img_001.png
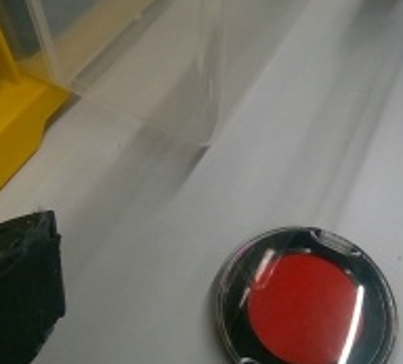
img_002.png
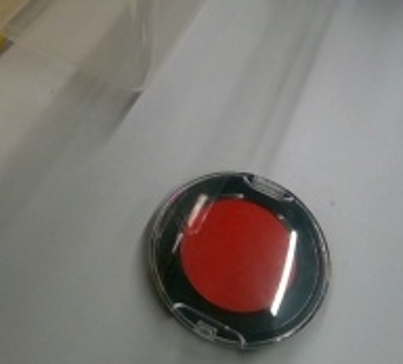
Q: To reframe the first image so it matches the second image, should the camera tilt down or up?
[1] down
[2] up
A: 1
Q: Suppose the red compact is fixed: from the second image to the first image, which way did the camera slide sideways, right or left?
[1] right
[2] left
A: 2
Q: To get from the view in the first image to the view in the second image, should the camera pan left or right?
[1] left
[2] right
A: 2
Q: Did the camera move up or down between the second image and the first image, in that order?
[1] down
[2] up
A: 2
